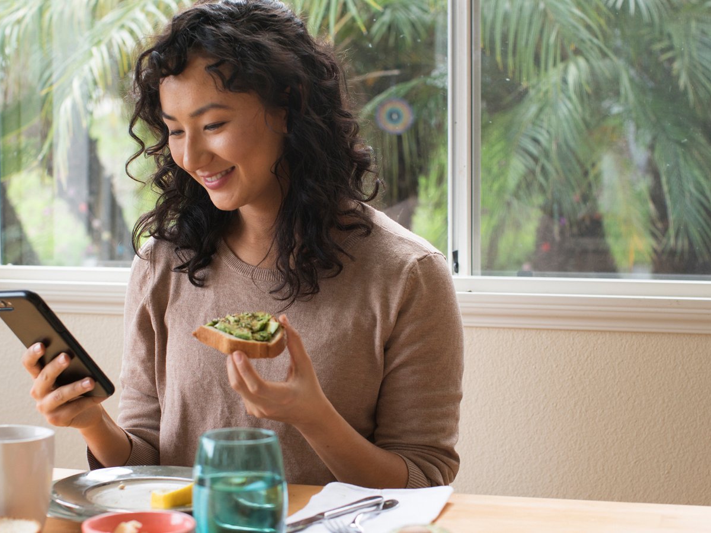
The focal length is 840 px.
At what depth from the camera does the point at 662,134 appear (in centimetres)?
214

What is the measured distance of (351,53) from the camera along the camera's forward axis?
2309mm

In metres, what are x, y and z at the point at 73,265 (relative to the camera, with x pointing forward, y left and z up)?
(2.55, 0.86, 0.00)

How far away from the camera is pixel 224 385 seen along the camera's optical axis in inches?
56.2

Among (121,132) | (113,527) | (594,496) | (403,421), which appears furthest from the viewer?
(121,132)

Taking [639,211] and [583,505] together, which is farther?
[639,211]

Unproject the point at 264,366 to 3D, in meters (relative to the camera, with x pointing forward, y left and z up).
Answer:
(1.42, 0.15, -0.17)

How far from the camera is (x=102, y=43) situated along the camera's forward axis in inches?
97.1

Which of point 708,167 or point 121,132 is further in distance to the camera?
point 121,132

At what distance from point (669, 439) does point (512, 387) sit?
0.39 m

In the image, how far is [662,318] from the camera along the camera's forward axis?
2047 millimetres

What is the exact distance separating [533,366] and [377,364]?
83 cm

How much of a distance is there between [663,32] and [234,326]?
58.4 inches

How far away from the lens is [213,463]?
74 cm

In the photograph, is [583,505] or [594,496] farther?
[594,496]

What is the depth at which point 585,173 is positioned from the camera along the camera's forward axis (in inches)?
85.8

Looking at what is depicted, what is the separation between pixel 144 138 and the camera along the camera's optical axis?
2.37 meters

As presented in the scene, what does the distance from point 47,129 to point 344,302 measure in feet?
4.98

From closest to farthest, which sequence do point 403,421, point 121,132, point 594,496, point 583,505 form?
point 583,505 → point 403,421 → point 594,496 → point 121,132

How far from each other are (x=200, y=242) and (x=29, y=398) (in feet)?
3.91

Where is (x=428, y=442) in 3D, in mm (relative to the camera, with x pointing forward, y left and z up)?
(1350, -117, -282)

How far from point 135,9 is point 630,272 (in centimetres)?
156

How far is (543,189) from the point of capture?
7.23 feet
